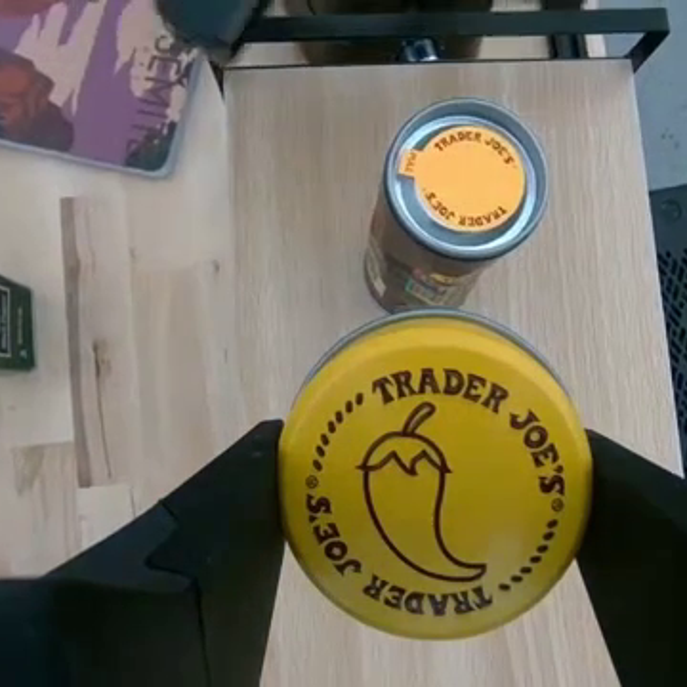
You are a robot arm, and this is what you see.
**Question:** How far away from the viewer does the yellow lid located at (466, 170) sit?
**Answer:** 17.9 cm

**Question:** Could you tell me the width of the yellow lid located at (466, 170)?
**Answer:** 3.2 cm

